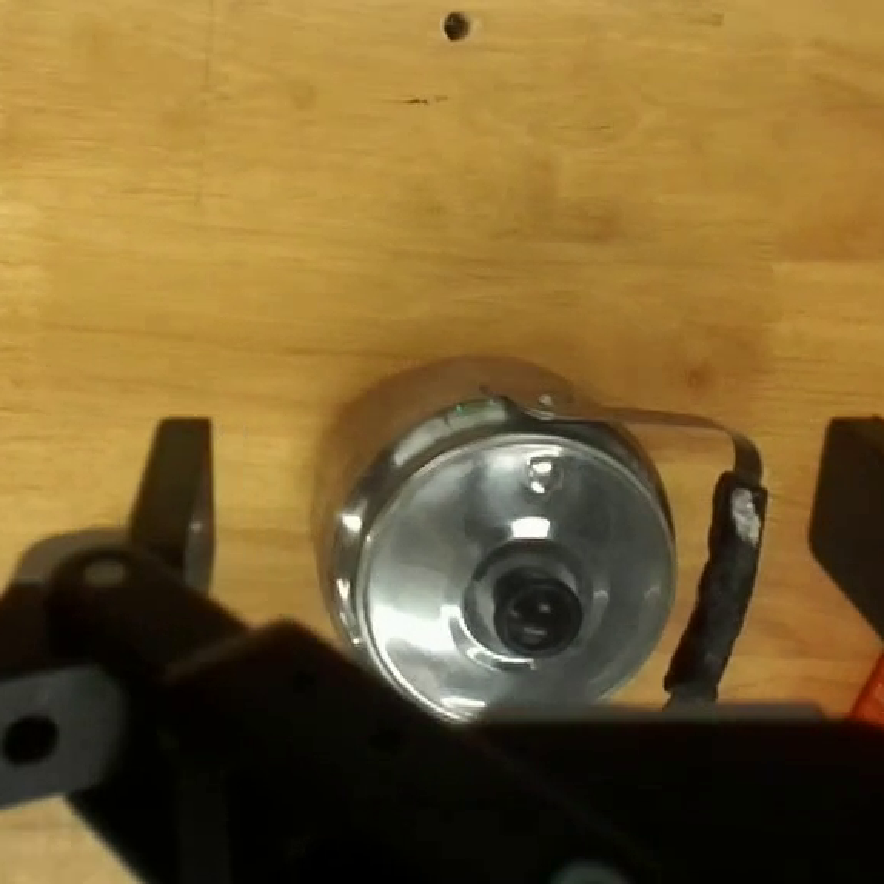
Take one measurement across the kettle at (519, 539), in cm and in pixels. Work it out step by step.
Physical size ≈ 13.5 cm
Edge pixels: (314, 539), (760, 539)
Apparent size = 760 - 314 = 446 px
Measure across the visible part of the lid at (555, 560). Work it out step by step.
Physical size ≈ 9.5 cm
Edge pixels: (356, 581), (672, 549)
Apparent size = sqrt((672 - 356)^2 + (581 - 549)^2) = 318 px
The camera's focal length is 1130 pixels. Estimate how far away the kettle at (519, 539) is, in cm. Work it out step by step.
Distance = focal length * physical size / apparent size = 1130 * 13.5 / 446 = 34.2 cm
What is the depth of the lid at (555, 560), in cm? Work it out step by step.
Distance = focal length * physical size / apparent size = 1130 * 9.5 / 318 = 33.8 cm
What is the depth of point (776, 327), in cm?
39.8
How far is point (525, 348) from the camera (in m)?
0.40
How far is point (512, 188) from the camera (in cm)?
37.9
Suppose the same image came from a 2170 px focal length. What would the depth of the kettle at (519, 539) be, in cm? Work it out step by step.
Distance = focal length * physical size / apparent size = 2170 * 13.5 / 446 = 65.7 cm
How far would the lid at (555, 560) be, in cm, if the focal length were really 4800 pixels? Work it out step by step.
Distance = focal length * physical size / apparent size = 4800 * 9.5 / 318 = 143.4 cm
